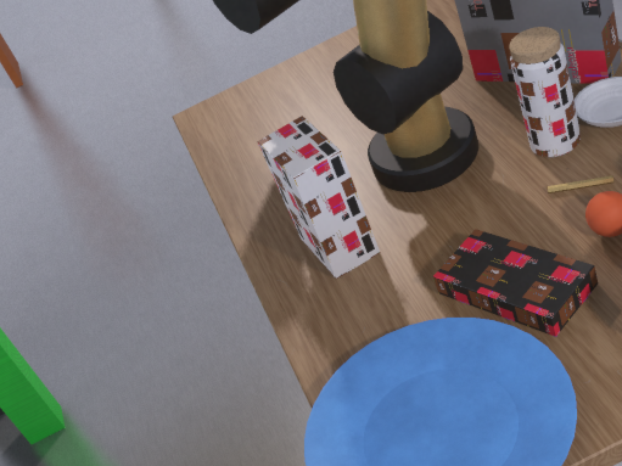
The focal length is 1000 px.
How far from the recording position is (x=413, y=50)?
3.801 feet

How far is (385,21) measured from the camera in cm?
111.9

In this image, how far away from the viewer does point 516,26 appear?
131.0 cm

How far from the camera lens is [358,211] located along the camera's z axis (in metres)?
1.159

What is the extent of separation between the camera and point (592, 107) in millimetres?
1270

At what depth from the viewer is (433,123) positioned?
4.069ft

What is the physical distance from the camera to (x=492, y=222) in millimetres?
1180

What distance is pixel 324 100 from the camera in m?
1.503

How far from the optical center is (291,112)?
4.948ft
